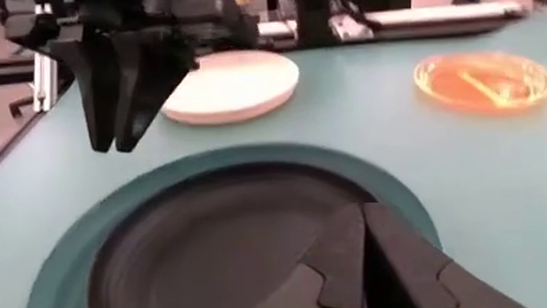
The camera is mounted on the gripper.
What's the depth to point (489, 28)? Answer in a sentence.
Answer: In this image, the depth of point (489, 28) is roughly 662 millimetres.
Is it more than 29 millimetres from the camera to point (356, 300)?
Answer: yes
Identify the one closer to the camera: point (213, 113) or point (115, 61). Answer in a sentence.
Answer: Point (213, 113) and point (115, 61) differ in depth, and the closer of them is point (115, 61).
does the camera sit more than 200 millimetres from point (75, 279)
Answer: yes
